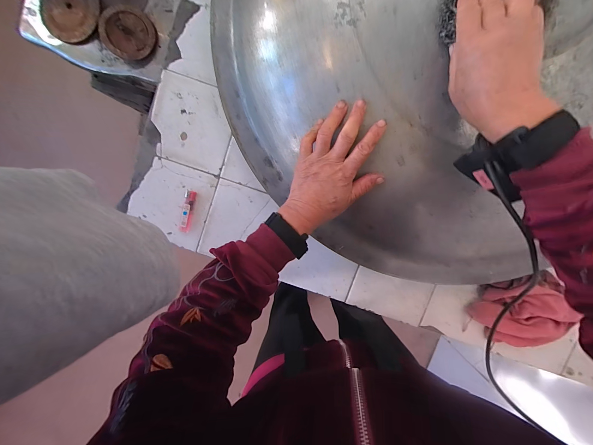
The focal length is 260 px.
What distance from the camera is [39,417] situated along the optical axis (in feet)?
0.745

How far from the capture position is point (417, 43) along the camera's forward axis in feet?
0.974

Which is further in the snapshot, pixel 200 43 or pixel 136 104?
pixel 136 104

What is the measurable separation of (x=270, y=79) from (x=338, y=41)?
0.098 metres

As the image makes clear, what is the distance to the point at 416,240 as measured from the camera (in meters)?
0.383

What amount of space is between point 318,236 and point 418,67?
257 mm

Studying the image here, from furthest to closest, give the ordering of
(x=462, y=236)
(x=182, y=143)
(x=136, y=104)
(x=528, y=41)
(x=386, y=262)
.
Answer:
(x=136, y=104), (x=182, y=143), (x=386, y=262), (x=462, y=236), (x=528, y=41)

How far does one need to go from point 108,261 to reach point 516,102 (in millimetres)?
309

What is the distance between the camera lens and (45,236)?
0.083 meters

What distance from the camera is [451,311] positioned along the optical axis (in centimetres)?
50.2

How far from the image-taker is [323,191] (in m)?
0.314

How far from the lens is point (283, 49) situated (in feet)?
1.090

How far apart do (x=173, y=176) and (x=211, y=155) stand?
81mm

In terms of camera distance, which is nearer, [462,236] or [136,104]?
[462,236]

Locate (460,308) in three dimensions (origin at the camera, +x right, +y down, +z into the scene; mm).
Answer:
(317, 166, 500)

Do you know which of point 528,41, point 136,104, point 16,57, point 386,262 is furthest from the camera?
point 16,57

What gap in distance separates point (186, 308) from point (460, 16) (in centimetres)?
40.4

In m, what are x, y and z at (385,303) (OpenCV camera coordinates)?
(0.172, 0.156, 0.498)

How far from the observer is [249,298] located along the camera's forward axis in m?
0.294

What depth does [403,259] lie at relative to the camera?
41.4cm

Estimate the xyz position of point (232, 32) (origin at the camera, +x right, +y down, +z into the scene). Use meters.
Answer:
(-0.095, -0.283, 0.384)

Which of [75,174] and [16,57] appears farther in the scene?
[16,57]

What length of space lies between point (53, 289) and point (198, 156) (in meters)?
0.439
